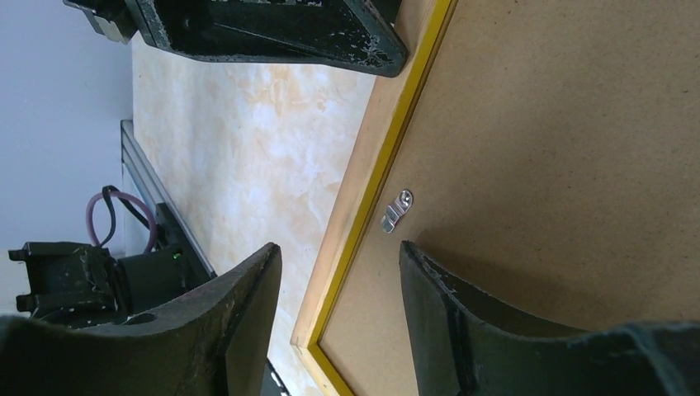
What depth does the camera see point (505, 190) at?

Around 12 cm.

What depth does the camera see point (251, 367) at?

Around 10 cm.

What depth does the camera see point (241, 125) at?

Around 27 cm.

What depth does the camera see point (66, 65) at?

Around 48 cm.

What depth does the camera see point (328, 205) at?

Around 20 cm.

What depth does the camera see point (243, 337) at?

Around 9 cm.

